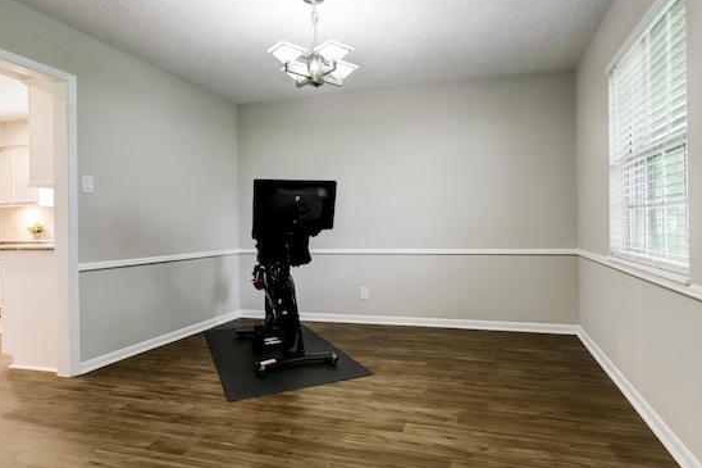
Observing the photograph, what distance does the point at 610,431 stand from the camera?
1.90 metres

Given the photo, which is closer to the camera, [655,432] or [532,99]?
[655,432]

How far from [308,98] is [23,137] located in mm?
3764

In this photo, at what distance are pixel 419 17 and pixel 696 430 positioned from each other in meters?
2.62

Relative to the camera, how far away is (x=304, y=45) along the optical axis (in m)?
3.06

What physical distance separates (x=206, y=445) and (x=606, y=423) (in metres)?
1.93

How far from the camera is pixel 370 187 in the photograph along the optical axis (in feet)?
13.6

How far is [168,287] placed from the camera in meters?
3.67

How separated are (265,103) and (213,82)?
72 centimetres

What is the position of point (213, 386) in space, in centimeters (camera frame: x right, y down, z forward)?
(-87, 96, 259)

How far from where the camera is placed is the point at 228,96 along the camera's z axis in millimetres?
4337

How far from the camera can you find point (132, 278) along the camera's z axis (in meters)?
3.31

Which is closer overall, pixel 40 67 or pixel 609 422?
pixel 609 422

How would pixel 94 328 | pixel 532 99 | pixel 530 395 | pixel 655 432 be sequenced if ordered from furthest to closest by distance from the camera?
pixel 532 99, pixel 94 328, pixel 530 395, pixel 655 432

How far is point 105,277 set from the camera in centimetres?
307

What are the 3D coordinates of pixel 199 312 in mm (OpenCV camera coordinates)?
(-1504, 773, 4056)

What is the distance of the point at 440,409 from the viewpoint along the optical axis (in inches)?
86.0

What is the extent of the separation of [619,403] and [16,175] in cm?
664

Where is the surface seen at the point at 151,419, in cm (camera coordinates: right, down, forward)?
(-104, 97, 216)

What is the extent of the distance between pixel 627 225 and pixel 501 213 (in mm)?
1409

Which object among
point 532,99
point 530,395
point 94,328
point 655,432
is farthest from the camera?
point 532,99

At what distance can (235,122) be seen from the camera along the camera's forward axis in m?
4.60
